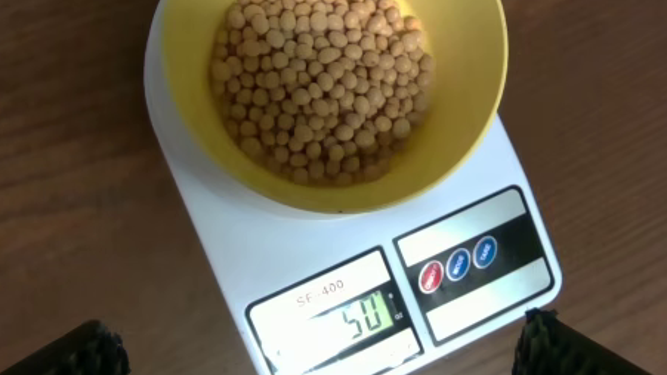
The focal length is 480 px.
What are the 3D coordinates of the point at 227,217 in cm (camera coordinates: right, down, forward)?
(-4.7, 1.3, 21.2)

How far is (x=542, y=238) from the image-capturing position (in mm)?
235

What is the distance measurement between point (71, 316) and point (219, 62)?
140mm

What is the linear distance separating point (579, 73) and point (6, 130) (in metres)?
0.30

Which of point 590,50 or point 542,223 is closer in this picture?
point 542,223

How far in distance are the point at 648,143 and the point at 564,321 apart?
0.362ft

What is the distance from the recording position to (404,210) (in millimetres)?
224

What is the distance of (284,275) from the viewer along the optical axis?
0.21 metres

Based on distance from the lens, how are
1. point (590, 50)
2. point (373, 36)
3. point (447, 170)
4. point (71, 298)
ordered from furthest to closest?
point (590, 50)
point (71, 298)
point (373, 36)
point (447, 170)

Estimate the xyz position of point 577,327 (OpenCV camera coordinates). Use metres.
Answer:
(0.128, 0.073, 0.255)

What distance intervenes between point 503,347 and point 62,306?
21.8 cm

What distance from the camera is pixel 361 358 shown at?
8.71 inches

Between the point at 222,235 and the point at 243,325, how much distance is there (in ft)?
0.13

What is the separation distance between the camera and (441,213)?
226mm

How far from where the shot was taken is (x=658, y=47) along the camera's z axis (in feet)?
0.91

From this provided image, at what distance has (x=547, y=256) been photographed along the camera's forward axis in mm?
236

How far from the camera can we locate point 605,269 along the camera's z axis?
0.852 ft

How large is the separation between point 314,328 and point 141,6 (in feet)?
0.59

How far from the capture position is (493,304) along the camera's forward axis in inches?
9.14

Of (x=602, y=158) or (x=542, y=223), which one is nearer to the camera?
(x=542, y=223)

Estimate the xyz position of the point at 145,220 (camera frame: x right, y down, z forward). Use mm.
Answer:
(-91, 16, 231)

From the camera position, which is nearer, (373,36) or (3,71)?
(373,36)

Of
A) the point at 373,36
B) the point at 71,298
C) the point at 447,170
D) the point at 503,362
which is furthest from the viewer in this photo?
the point at 503,362
